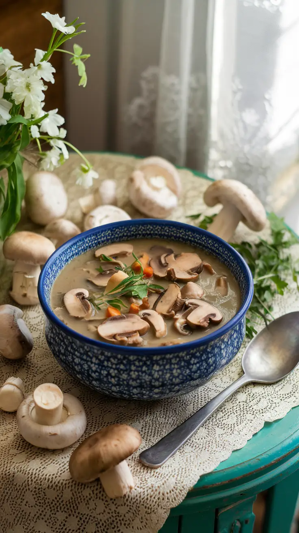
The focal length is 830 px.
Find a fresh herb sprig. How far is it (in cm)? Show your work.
Pixel: (126, 287)
Edge pixels: (90, 301), (160, 285)
Apparent size = √((160 − 90)² + (301 − 285)²) = 72 px
Actual size ≈ 5.6 cm
Depth = focal length × actual size ÷ apparent size = 830 × 5.6 ÷ 72 = 64.6 cm
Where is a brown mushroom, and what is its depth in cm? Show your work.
Pixel: (107, 459)
Edge pixels: (88, 482), (131, 427)
Apparent size = √((131 − 88)² + (482 − 427)²) = 70 px
Actual size ≈ 4.8 cm
Depth = focal length × actual size ÷ apparent size = 830 × 4.8 ÷ 70 = 56.9 cm
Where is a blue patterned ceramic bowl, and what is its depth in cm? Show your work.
Pixel: (144, 360)
Edge pixels: (46, 335), (248, 308)
Apparent size = √((248 − 46)² + (335 − 308)²) = 204 px
Actual size ≈ 14.7 cm
Depth = focal length × actual size ÷ apparent size = 830 × 14.7 ÷ 204 = 59.8 cm
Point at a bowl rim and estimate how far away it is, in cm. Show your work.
Pixel: (157, 348)
Edge pixels: (37, 290), (251, 297)
Apparent size = √((251 − 37)² + (297 − 290)²) = 214 px
Actual size ≈ 15.3 cm
Depth = focal length × actual size ÷ apparent size = 830 × 15.3 ÷ 214 = 59.3 cm
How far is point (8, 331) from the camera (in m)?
0.666
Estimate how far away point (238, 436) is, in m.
0.620
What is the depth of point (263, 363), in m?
0.684
